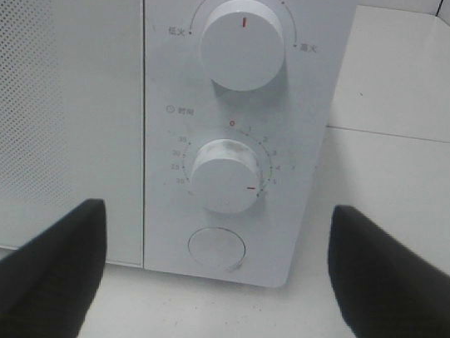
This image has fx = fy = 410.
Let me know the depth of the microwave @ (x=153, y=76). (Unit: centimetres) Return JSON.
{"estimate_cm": 20.5}
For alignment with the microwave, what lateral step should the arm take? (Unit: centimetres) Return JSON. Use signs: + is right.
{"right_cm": -3.3}
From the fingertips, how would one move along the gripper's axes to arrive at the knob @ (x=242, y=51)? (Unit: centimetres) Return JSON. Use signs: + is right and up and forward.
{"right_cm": 1.0, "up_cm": 3.7, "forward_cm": 7.7}
